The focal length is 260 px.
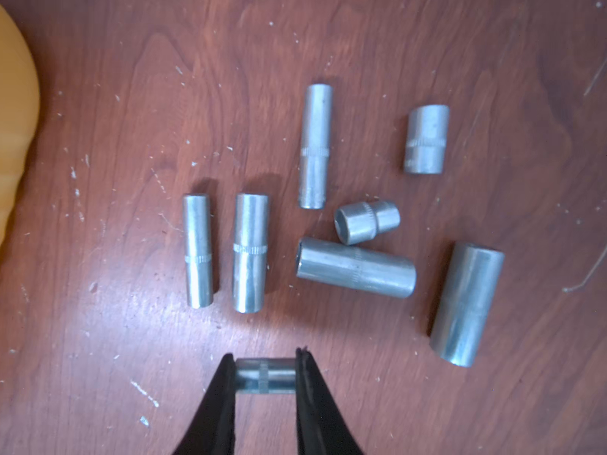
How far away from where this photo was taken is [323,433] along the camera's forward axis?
6.2 centimetres

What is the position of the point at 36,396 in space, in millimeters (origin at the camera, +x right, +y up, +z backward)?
(-138, -82, -116)

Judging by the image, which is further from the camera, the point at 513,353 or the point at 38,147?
the point at 513,353

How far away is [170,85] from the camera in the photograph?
0.334 ft

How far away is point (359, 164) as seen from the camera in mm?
115

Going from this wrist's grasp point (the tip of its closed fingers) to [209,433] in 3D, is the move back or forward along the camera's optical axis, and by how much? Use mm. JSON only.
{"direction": "back", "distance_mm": 35}

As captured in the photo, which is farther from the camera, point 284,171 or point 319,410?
point 284,171

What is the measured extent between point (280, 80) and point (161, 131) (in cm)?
5.5

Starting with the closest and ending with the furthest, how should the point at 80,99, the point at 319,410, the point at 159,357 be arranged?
1. the point at 319,410
2. the point at 80,99
3. the point at 159,357

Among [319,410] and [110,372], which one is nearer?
[319,410]

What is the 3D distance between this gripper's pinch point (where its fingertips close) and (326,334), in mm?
37

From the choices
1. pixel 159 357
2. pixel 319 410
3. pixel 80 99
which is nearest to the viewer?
pixel 319 410

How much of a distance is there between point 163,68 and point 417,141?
0.108 metres

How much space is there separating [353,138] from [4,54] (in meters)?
0.135

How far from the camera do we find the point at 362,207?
0.106 meters

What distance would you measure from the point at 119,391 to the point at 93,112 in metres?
0.127

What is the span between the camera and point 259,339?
12.2 centimetres

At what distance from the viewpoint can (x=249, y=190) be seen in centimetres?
11.2

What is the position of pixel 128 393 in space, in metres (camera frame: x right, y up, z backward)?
(-0.089, -0.079, -0.120)

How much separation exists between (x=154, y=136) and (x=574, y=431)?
0.785 feet

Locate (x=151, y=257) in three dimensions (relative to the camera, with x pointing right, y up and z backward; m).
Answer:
(-0.072, -0.013, -0.112)

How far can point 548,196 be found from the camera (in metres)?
0.125

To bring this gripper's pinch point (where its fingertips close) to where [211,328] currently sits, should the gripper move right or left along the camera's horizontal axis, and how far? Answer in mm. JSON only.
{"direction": "left", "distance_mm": 33}

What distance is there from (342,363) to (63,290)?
0.456 ft

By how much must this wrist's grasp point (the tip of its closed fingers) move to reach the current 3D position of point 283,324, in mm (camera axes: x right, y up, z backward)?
(2, 7, -27)

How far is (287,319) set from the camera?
12.2 cm

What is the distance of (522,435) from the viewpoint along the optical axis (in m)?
0.143
